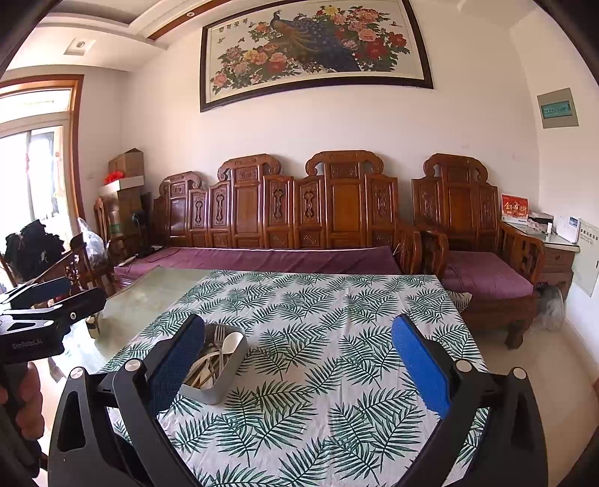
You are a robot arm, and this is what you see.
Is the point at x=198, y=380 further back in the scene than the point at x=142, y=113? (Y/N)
N
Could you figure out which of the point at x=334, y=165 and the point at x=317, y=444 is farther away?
The point at x=334, y=165
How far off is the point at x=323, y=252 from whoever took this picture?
4.7 feet
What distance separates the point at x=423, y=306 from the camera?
2.1 feet
